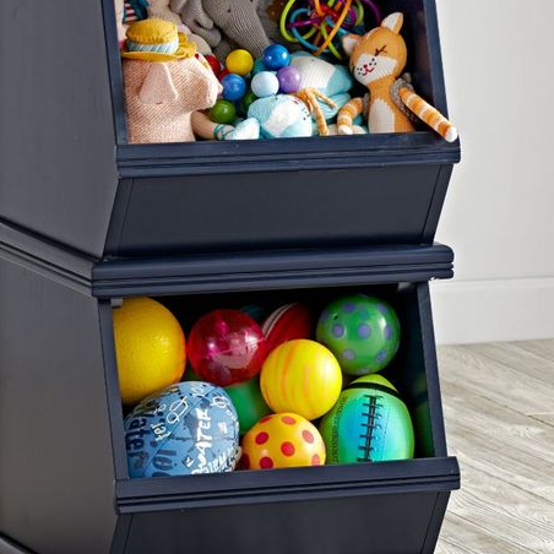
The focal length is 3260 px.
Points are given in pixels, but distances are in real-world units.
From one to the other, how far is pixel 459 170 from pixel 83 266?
123 inches

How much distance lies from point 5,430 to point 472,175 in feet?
8.92

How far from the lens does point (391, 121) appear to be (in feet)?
14.2

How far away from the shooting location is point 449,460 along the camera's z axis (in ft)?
14.5

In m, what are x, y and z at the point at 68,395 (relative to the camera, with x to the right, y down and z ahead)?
(-0.28, 0.16, 4.35)

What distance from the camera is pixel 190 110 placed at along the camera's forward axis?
166 inches

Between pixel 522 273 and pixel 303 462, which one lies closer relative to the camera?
pixel 303 462

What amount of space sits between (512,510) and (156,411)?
117 cm

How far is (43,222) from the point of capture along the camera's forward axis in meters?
4.40

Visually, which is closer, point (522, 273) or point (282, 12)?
point (282, 12)

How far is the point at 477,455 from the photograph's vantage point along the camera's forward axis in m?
5.79

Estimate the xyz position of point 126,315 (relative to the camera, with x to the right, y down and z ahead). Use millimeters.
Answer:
(-198, 51, 4307)

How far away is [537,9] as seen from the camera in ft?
23.7

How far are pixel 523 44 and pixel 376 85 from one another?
290 centimetres

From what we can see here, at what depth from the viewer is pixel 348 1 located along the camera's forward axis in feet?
14.4

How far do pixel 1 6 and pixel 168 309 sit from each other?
48 centimetres

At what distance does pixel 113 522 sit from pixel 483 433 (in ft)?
6.32

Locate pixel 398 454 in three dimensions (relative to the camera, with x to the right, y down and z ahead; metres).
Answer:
(0.16, 0.24, 4.40)

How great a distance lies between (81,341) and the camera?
426cm

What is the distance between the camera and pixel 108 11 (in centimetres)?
403
